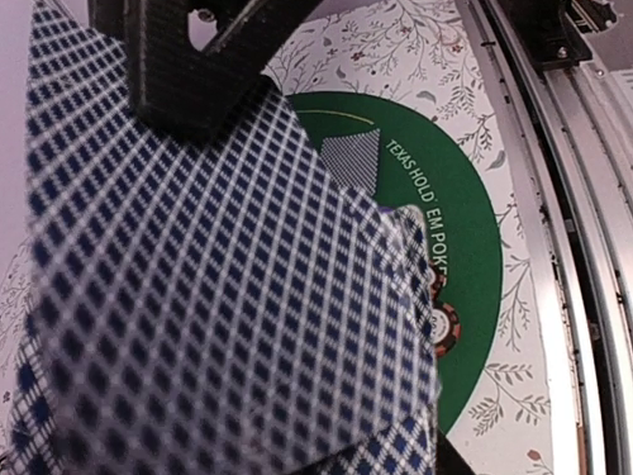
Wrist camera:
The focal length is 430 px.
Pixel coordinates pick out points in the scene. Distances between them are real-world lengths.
Question: How distant is point (620,58) from point (358,20)?
Answer: 36.6 cm

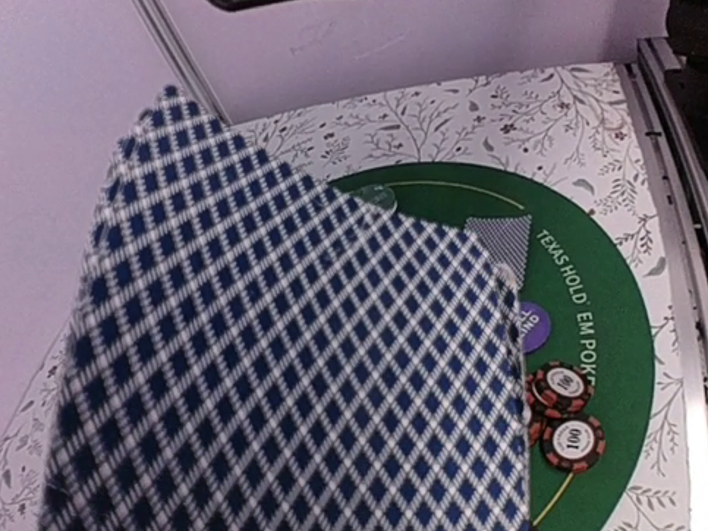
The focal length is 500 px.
Question: How distant is point (82,251) from point (455,99)?
Answer: 56.0 cm

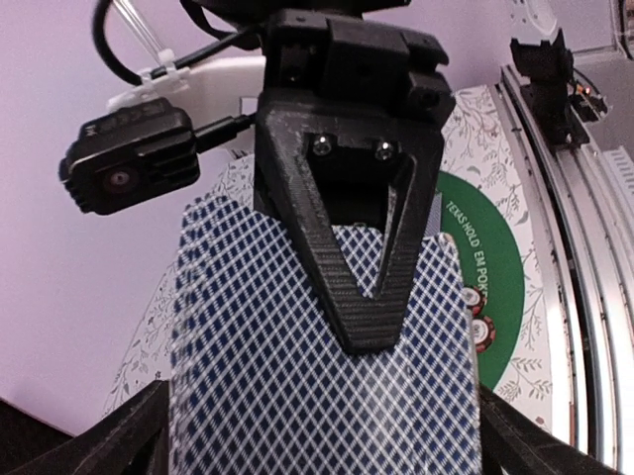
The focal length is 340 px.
Question: How distant is point (55,282) from point (62,189)?
Answer: 17.7 cm

